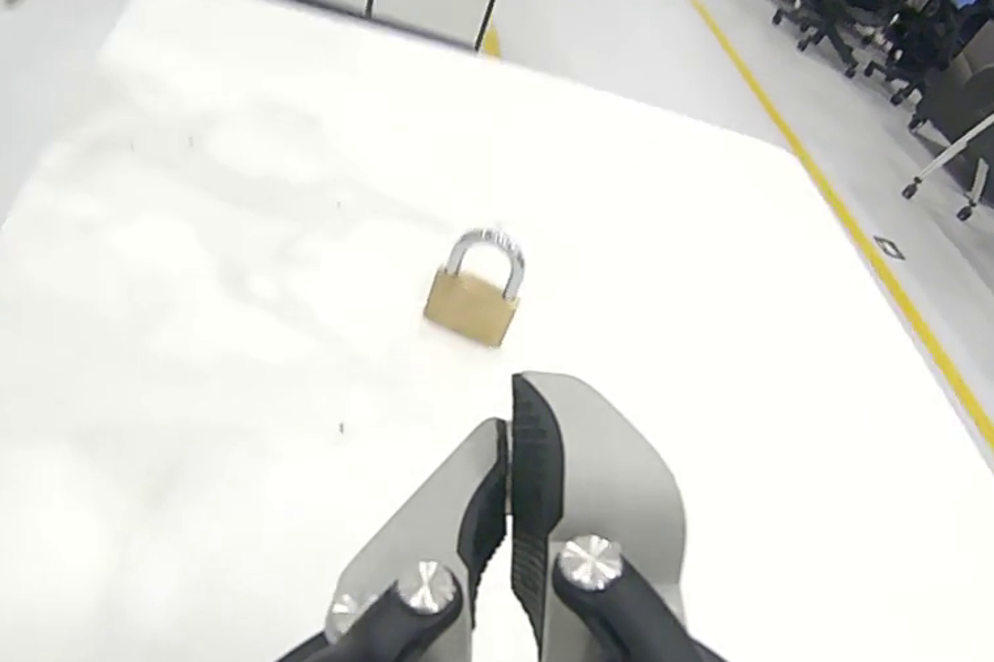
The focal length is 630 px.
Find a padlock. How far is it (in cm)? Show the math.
Location: (476, 295)
Edges: (441, 266), (518, 299)
Apparent size = sqrt((518 - 441)^2 + (299 - 266)^2) = 84 px
Real size: about 4.1 cm
Distance = focal length * real size / apparent size = 630 * 4.1 / 84 = 30.8 cm
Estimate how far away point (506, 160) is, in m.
0.452
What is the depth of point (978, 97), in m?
3.092
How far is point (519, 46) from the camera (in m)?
2.389
